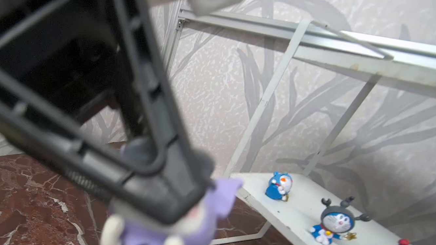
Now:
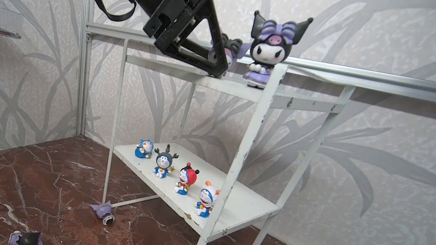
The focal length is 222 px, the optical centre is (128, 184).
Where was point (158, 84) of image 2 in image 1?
[268, 89]
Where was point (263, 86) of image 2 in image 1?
out of view
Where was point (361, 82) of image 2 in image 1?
out of view
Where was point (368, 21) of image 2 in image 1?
out of view
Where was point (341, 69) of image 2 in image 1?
out of view
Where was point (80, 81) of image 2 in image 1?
hidden
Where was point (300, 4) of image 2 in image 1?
out of view
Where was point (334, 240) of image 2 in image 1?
out of view
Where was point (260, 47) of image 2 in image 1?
out of view
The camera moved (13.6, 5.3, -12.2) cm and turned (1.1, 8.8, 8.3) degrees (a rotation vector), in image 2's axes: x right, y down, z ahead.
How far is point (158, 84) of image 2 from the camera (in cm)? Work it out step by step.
In image 1: (268, 89)
Lens distortion: small, but non-square pixels can throw off triangulation
Depth ≈ 75.5 cm
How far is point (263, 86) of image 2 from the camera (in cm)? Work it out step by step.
In image 1: out of view, so can't triangulate
Depth ≈ 24.4 cm
